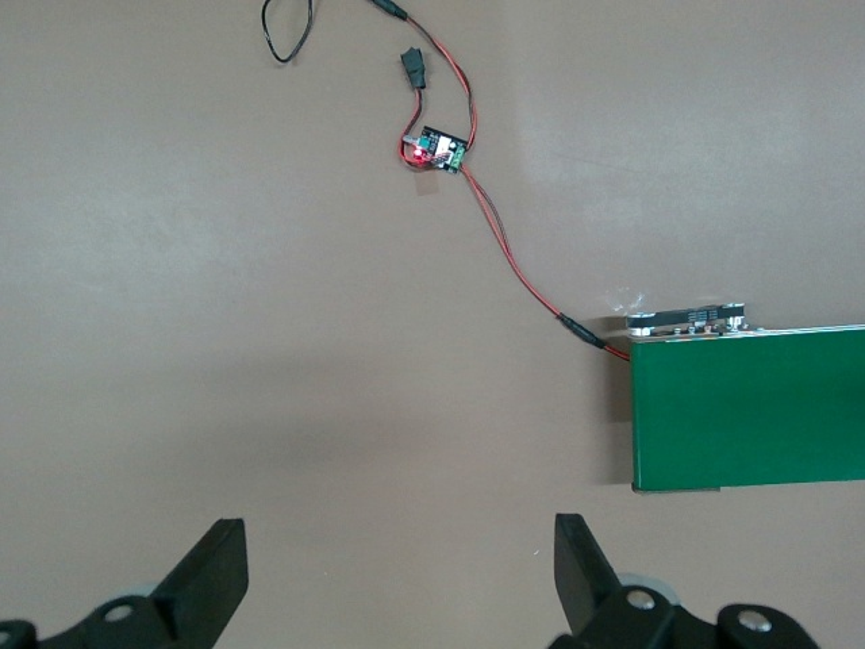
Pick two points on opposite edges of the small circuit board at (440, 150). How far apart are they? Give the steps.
True span ≈ 6.2 cm
Edge pixels: (406, 136), (462, 159)
Apparent span = √((462 - 406)² + (159 - 136)²) = 61 px
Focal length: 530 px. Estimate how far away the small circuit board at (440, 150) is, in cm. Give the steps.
Distance from the camera = focal length · true span / apparent span = 530 · 6.2 / 61 = 53.9 cm
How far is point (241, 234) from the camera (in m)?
0.57
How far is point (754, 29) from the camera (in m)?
0.52
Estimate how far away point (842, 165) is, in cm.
52.8
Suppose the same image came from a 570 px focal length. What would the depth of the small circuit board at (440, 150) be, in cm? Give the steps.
Distance from the camera = focal length · true span / apparent span = 570 · 6.2 / 61 = 57.9 cm
